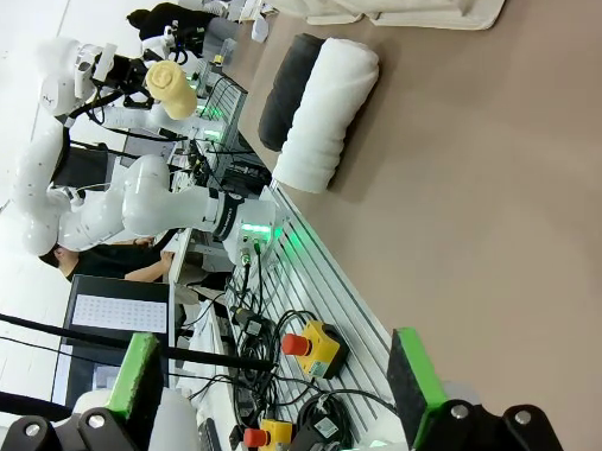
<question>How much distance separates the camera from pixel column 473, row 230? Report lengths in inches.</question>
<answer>13.9 in</answer>
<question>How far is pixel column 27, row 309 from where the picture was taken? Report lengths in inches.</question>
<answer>135.4 in</answer>
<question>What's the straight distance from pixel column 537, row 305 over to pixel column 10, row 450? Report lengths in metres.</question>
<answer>0.314 m</answer>
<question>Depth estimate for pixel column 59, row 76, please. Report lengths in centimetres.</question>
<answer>77.9 cm</answer>
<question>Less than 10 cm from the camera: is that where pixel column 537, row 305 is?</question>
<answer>No</answer>
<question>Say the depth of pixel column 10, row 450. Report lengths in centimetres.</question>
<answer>7.1 cm</answer>
